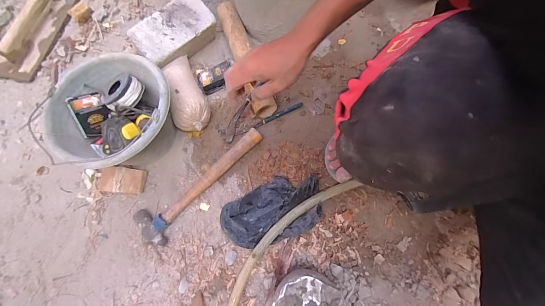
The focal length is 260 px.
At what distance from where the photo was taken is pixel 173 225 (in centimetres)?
58.8

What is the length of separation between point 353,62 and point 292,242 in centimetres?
48.3

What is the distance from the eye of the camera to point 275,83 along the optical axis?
15.78 inches

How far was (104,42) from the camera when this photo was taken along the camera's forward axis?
78.0 cm

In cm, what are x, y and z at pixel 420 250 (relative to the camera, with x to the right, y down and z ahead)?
(30.3, 20.0, 53.8)

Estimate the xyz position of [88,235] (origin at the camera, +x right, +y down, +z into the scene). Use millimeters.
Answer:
(-418, 187, 595)

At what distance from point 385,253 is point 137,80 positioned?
0.658 metres

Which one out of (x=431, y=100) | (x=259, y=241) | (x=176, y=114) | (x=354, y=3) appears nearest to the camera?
(x=431, y=100)

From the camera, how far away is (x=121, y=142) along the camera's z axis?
1.898 feet

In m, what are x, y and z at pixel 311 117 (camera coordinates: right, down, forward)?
(0.097, -0.088, 0.656)

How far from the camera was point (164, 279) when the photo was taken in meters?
0.549

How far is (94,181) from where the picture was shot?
2.065 feet

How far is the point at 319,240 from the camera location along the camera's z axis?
1.816 feet

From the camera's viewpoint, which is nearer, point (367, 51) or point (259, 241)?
point (259, 241)

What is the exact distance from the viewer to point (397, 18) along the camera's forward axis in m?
0.722

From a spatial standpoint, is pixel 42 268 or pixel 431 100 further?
pixel 42 268

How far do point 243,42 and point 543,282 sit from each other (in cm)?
68.3

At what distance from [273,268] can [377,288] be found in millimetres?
207

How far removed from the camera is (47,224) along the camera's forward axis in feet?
2.000

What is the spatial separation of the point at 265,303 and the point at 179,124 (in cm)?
43.0

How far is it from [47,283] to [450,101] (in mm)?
784

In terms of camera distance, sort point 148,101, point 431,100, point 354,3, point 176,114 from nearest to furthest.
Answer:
1. point 431,100
2. point 354,3
3. point 176,114
4. point 148,101

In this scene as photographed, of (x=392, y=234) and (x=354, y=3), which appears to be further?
(x=392, y=234)
